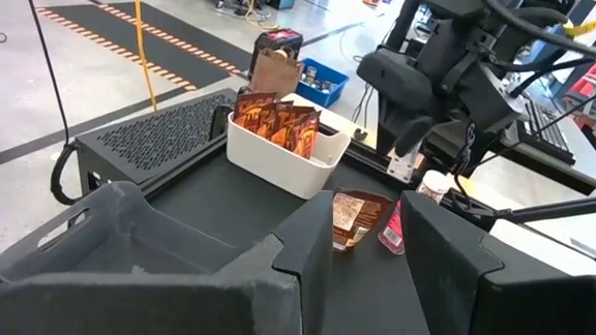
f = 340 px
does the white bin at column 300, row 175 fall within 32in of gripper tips Yes
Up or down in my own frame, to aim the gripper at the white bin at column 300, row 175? Down
